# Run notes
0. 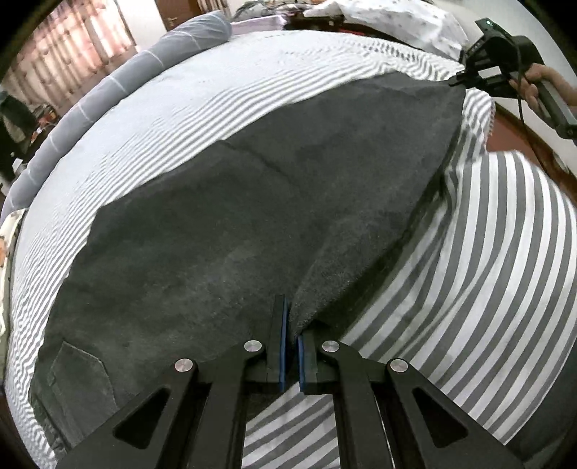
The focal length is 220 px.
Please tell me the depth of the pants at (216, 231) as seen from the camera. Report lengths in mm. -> about 168 mm
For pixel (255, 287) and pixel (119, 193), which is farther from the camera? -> pixel (119, 193)
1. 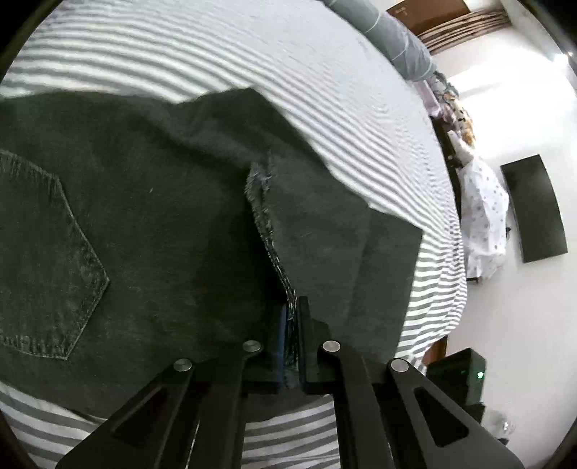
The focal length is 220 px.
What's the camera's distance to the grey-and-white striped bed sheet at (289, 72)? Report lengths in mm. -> about 215 mm
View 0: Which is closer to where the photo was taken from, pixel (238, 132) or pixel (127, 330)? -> pixel (127, 330)
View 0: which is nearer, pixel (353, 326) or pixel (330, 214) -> pixel (353, 326)
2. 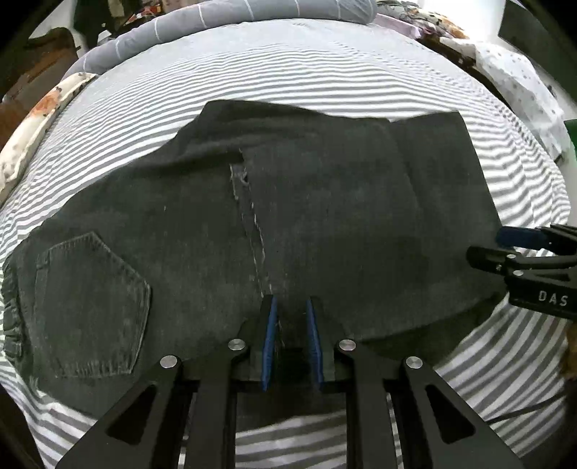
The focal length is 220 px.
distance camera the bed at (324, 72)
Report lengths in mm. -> about 249 mm
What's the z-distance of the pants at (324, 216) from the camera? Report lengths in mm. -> about 140 mm
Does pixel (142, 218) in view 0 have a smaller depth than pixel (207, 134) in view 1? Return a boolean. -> false
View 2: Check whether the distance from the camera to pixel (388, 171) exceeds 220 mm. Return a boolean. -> false
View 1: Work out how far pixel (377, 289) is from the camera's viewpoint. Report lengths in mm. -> about 237 mm
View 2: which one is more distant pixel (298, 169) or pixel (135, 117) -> pixel (135, 117)
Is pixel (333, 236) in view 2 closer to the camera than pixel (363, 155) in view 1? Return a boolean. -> true
